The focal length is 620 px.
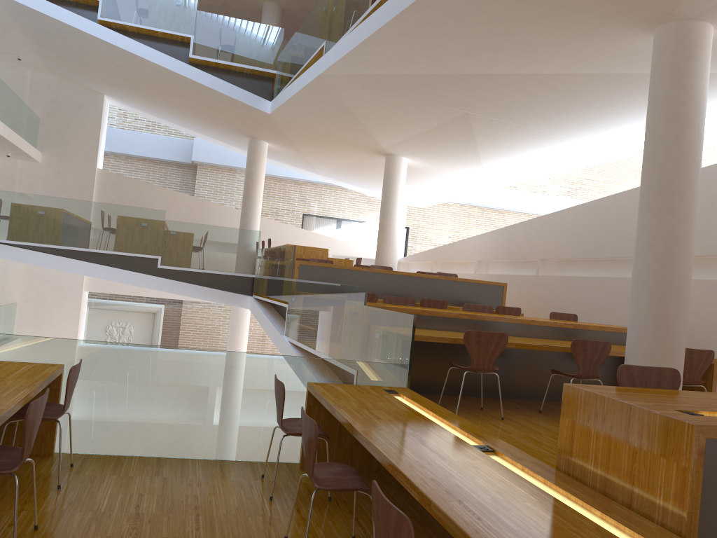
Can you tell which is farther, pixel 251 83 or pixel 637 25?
pixel 251 83

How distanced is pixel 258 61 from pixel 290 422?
8.23 metres

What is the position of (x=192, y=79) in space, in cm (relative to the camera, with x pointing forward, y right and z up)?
(1048, -280, 320)

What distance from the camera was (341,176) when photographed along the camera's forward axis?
49.8ft

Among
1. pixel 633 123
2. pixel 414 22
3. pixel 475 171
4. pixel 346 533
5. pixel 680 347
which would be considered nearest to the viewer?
pixel 346 533

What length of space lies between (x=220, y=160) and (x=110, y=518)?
41.9ft

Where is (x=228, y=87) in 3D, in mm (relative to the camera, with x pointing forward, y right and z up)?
(10644, -2227, 3115)

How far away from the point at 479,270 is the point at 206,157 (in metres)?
7.35

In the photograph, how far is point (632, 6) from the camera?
4713mm

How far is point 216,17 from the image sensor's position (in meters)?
10.6

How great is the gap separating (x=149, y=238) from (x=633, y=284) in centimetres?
779

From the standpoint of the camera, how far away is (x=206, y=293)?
34.6 ft

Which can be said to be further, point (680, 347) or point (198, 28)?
point (198, 28)

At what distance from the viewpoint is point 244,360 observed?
4.42 m

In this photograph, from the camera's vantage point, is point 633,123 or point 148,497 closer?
point 148,497

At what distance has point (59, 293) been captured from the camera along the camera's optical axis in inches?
548

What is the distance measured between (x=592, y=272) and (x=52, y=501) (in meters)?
7.52

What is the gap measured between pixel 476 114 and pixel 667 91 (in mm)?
3596

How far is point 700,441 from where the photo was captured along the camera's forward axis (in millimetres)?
2091

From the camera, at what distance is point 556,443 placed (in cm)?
430

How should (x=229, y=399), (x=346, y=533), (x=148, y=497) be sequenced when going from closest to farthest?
(x=346, y=533) < (x=148, y=497) < (x=229, y=399)

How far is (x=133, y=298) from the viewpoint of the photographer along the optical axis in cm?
1467

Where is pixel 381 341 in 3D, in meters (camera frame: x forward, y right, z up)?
(5.21, 0.19, -0.61)
